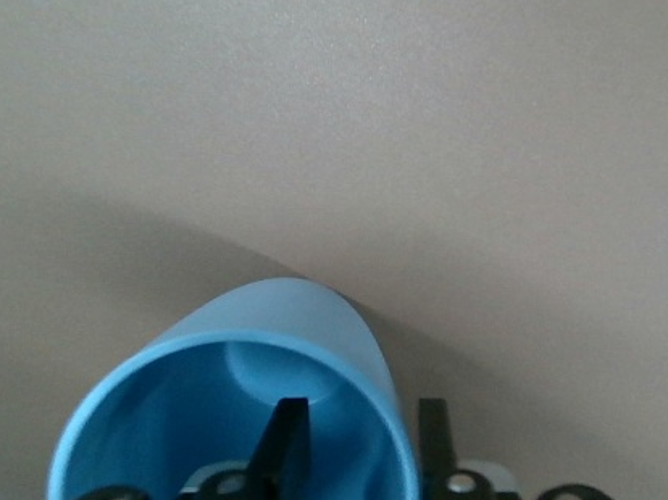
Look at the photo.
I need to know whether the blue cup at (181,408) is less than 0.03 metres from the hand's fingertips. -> no
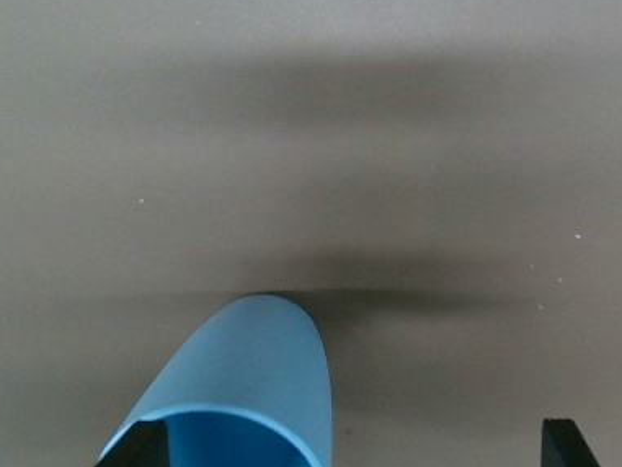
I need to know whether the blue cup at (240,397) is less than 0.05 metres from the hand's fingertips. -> no
